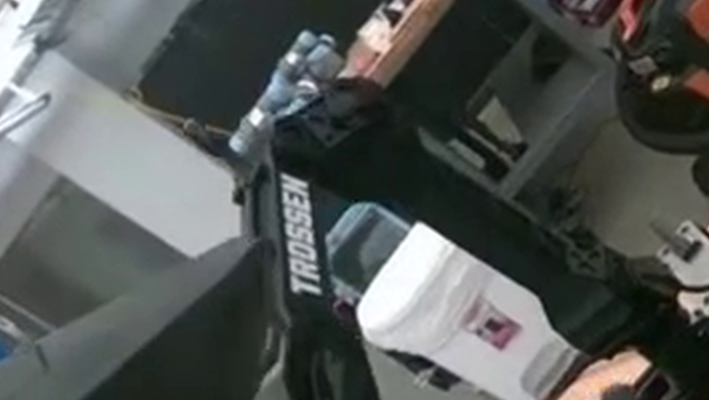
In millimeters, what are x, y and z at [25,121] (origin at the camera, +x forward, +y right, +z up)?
(4906, -1765, 439)

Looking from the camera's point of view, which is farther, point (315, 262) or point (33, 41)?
point (33, 41)

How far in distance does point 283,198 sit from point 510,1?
2.896 m

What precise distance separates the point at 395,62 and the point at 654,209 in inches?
37.73

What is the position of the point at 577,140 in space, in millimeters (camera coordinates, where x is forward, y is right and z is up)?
(3285, 871, 234)

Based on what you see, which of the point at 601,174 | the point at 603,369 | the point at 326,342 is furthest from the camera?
the point at 601,174

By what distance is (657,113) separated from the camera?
2236mm

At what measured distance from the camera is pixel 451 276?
2.515 m

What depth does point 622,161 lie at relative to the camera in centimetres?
303.7

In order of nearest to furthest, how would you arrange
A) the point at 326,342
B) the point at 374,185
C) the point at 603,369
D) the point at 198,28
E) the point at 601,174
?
the point at 326,342 < the point at 374,185 < the point at 603,369 < the point at 601,174 < the point at 198,28

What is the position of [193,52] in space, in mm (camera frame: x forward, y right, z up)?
(4606, -830, 781)

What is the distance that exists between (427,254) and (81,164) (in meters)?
2.996

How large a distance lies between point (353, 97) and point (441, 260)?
1920 millimetres

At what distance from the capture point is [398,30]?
277.9 centimetres

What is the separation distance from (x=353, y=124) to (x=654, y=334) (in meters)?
0.319

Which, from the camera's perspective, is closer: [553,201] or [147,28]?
[553,201]

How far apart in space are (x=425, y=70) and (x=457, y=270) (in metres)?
1.273

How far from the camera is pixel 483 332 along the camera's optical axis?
2.588 metres

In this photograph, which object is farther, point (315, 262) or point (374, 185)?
point (374, 185)

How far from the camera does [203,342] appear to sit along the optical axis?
3.49 inches

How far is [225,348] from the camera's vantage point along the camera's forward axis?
0.309ft

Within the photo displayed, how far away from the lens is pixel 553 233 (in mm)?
686

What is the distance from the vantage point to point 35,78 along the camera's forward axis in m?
4.887
